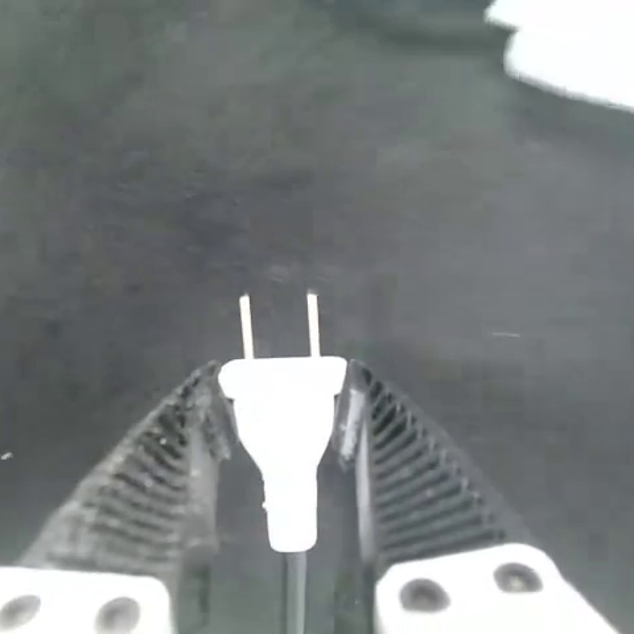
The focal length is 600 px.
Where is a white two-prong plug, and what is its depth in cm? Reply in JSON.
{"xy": [283, 396], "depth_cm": 12.1}
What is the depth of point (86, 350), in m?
0.139
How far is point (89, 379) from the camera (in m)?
0.140
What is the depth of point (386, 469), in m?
0.098
